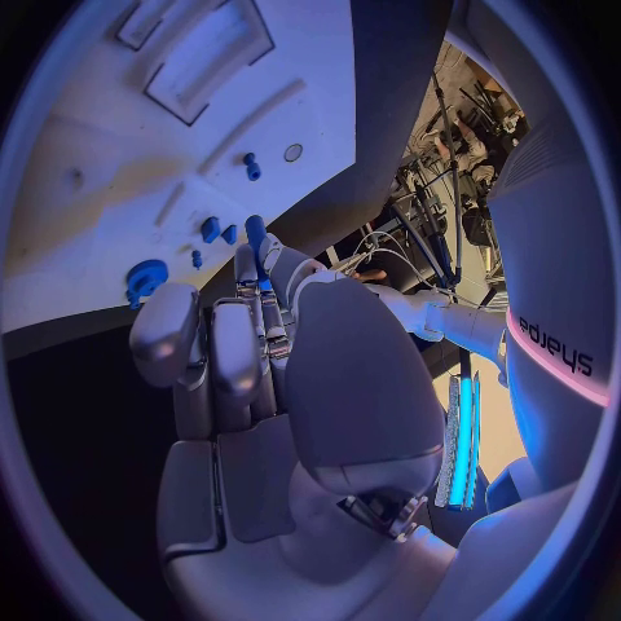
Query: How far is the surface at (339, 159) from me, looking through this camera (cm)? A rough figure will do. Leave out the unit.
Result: 22
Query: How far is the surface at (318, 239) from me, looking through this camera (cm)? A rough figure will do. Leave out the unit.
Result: 53
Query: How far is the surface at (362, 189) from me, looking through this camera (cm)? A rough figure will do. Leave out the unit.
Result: 35
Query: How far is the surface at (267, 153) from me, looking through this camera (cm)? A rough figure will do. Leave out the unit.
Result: 14
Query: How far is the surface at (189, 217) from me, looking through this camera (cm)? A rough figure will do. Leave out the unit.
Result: 16
